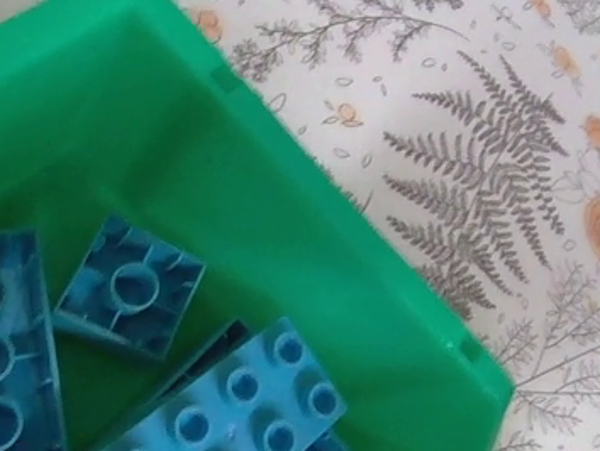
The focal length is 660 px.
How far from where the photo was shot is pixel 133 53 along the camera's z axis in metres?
0.154

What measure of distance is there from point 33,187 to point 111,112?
0.132 feet

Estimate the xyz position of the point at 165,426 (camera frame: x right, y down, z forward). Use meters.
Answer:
(-0.031, 0.046, 0.152)

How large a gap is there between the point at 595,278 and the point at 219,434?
0.745ft

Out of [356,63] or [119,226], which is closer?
[119,226]

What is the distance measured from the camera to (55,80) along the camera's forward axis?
14.6 centimetres

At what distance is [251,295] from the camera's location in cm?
19.2

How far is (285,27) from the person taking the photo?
0.270m

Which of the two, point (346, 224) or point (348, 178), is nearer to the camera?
point (346, 224)

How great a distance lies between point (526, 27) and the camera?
0.350 m

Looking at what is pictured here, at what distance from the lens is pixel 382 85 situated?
0.286 m

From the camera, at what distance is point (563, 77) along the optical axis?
352mm

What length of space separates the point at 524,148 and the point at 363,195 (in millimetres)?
104

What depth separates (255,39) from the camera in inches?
10.28

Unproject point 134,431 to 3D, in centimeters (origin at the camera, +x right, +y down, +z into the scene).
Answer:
(-3.7, 4.7, 14.9)

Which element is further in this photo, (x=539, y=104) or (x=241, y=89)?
(x=539, y=104)

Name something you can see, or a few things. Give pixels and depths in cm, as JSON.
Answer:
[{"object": "green bin", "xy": [195, 156], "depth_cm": 16.6}]

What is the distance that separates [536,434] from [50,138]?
0.217 m
